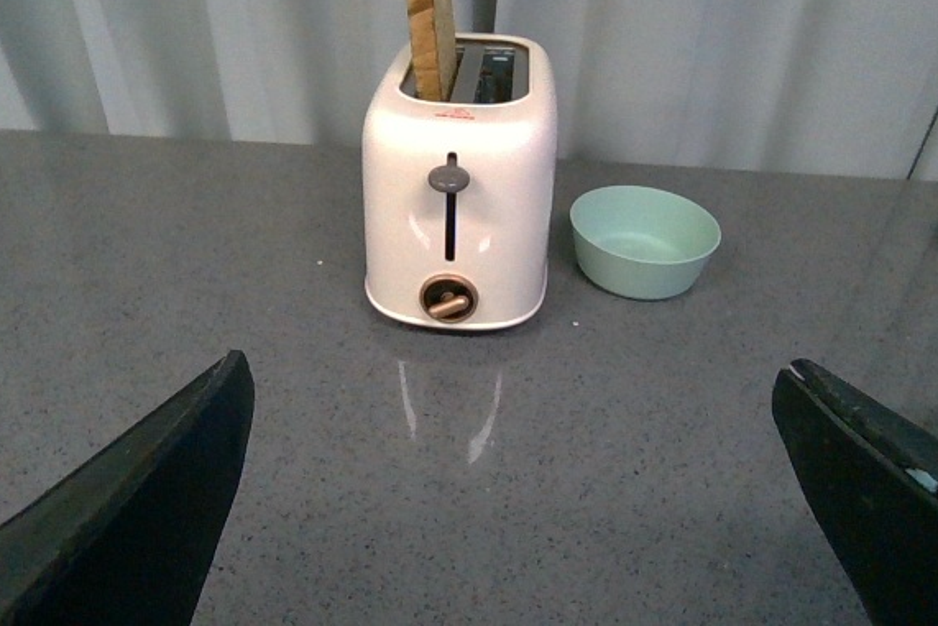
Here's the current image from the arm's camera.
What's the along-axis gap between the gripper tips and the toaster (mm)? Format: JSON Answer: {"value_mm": 272}
